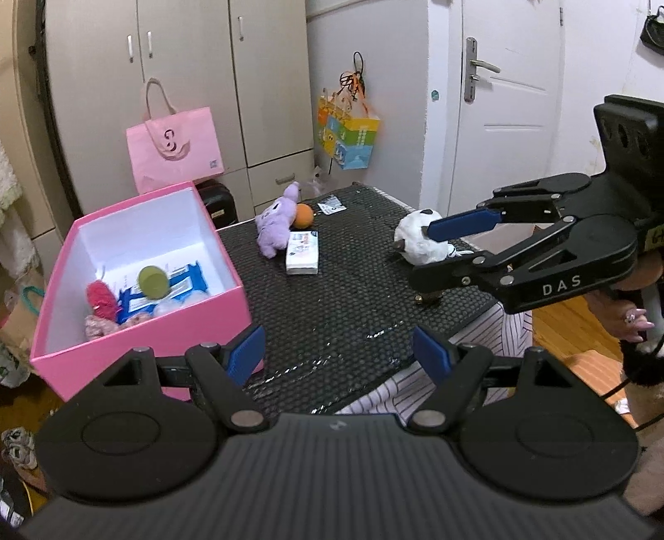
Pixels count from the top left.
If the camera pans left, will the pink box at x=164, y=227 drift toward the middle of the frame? Yes
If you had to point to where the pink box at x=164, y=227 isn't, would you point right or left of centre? Right
